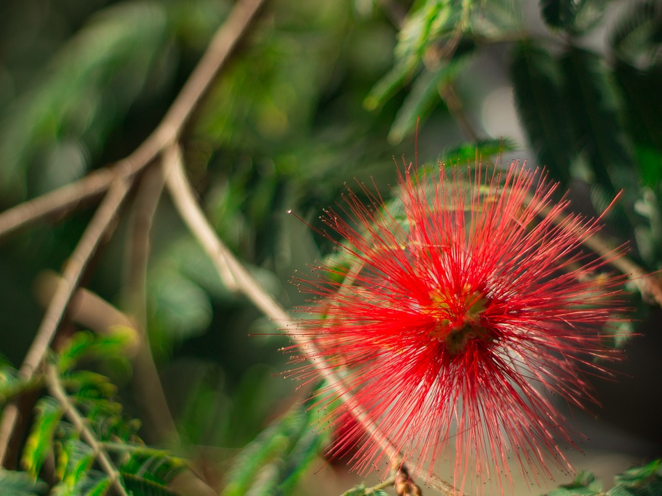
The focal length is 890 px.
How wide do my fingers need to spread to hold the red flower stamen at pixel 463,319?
Approx. 6.2 centimetres
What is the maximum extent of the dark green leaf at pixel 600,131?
Approx. 4.0 centimetres
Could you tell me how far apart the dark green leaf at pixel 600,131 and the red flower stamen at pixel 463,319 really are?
Approx. 4.9 centimetres
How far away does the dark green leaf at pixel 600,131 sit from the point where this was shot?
Approx. 18.1 centimetres
